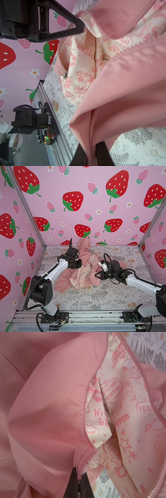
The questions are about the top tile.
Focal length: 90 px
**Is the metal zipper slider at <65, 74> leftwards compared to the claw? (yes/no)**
Yes.

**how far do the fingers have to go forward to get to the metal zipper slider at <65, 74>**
About 150 millimetres.

